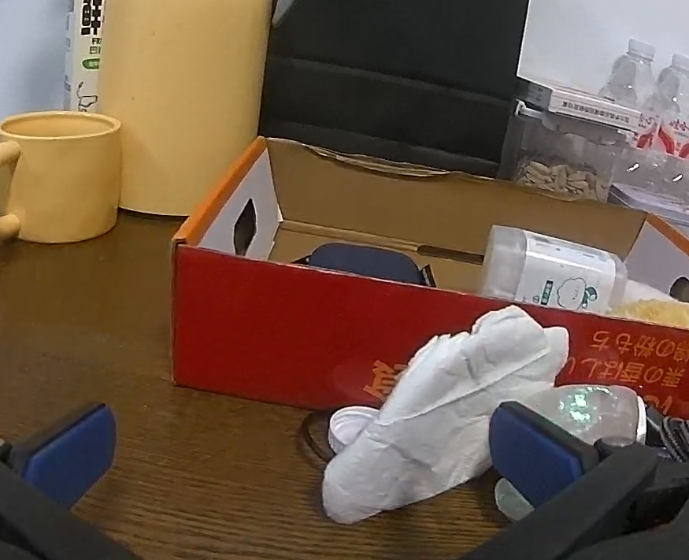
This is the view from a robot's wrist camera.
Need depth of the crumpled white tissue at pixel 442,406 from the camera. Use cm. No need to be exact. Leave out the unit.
19
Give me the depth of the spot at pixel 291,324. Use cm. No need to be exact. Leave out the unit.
24
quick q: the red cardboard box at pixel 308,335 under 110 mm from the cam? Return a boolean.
False
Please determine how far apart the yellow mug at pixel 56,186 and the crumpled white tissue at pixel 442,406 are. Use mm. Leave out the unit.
297
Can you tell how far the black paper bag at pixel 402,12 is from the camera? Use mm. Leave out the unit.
517
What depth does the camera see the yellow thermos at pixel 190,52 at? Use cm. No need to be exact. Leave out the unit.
40
